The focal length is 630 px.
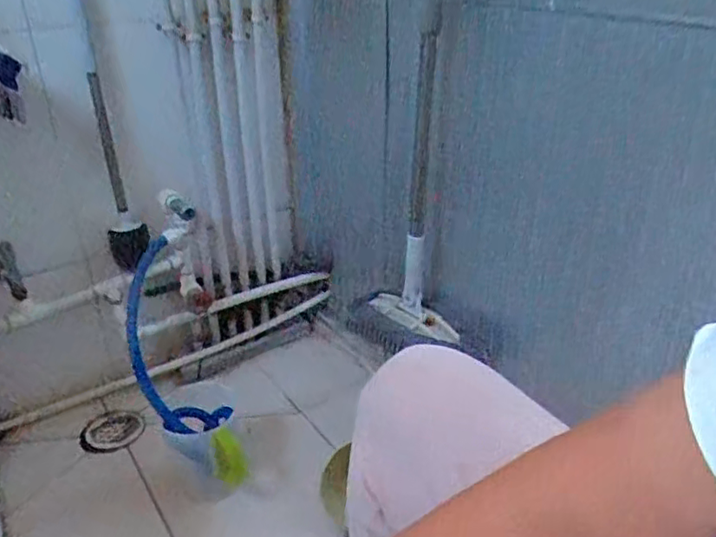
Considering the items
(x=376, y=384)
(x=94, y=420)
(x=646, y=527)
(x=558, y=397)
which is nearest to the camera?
(x=646, y=527)

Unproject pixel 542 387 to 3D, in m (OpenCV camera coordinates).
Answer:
(0.250, 0.162, 0.852)

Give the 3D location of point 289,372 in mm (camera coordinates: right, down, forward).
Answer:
(-135, 206, 1247)

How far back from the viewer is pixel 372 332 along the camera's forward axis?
36.90 inches

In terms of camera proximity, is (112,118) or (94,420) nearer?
(112,118)

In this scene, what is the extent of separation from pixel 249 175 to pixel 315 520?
57.5 centimetres

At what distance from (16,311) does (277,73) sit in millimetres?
569

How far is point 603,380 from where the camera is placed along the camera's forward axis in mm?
828

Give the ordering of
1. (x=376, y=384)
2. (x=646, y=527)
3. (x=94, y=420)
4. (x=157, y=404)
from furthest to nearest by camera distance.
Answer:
(x=94, y=420)
(x=157, y=404)
(x=376, y=384)
(x=646, y=527)

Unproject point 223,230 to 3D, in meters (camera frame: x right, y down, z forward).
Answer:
(-0.235, -0.066, 1.094)

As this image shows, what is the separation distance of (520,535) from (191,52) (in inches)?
32.50

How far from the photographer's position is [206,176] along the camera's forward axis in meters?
1.04

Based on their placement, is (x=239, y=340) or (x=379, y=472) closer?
(x=379, y=472)

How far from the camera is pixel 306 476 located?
1.04 meters

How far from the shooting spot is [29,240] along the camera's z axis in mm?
969

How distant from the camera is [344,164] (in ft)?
3.33

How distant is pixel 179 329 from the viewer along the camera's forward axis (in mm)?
1133

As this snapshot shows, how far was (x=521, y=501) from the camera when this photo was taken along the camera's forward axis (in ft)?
1.12

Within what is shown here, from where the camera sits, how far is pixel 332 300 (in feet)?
4.06

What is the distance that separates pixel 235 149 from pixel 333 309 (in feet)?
1.25

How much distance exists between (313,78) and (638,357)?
2.012ft

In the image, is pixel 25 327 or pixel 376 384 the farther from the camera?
pixel 25 327

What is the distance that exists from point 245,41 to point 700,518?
85.1cm
